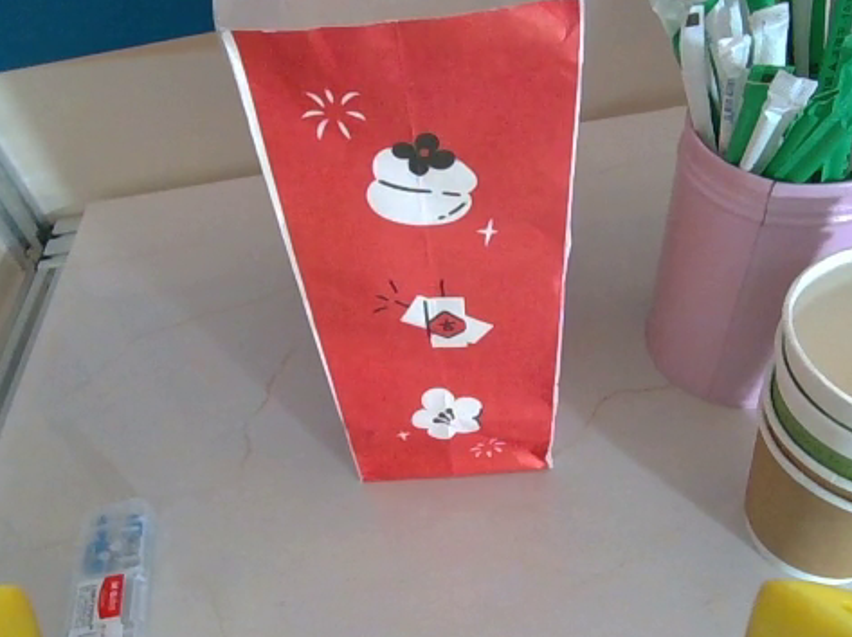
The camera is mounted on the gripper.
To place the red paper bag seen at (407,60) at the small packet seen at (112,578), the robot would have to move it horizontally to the left in the image.
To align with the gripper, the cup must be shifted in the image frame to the left.
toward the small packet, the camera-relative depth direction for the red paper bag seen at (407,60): farther
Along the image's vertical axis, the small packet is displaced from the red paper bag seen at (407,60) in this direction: down.
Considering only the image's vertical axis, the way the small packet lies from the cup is down.
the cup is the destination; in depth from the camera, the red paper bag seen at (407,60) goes farther
